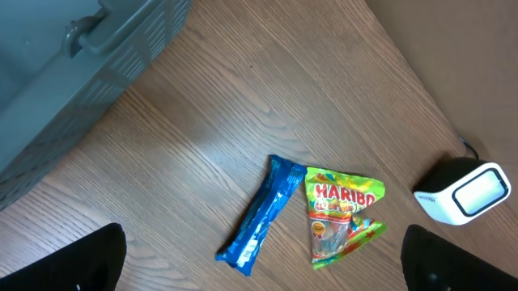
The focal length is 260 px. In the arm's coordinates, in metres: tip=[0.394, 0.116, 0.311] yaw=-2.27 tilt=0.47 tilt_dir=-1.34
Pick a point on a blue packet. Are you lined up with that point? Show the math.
Blue packet: at (286, 174)
Going straight down, the gripper lands at: (197, 151)
Gap right in the image ≈ 0.126 m
Gap up in the image ≈ -0.031 m
Image right, in the arm's axes = (cos(yaw), sin(yaw)) = (cos(-2.27), sin(-2.27)) = (-0.644, -0.765)
Image up, in the arm's axes = (-sin(yaw), cos(yaw)) = (0.765, -0.644)
Move = gap right × image right + gap up × image up = 0.126 × (-0.644, -0.765) + (-0.031) × (0.765, -0.644) = (-0.105, -0.076) m
Goal = tip + move = (0.394, 0.116) + (-0.105, -0.076) = (0.289, 0.040) m
Length of the move = √((-0.105)² + (-0.076)²) = 0.130 m
Lined up (within 0.02 m)? 0.130 ≥ 0.02, so no
